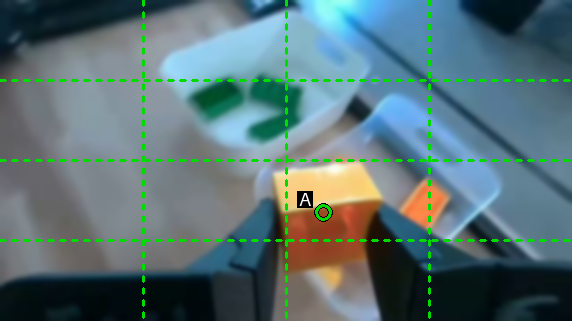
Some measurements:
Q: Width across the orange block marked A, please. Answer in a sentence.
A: My estimate is 3.1 centimeters.
